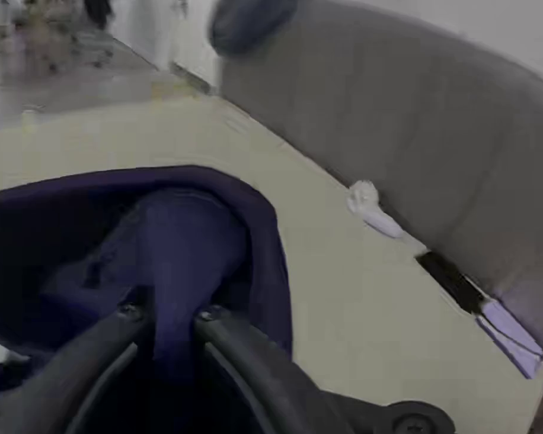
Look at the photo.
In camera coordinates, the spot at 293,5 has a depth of 26.7 inches.
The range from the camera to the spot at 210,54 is 79.5 inches.
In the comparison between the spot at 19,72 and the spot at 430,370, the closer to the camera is the spot at 430,370.
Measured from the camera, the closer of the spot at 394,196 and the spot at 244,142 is the spot at 394,196.
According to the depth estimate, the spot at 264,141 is 33.2 inches from the camera.
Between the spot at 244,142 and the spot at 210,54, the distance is 59.8 inches.
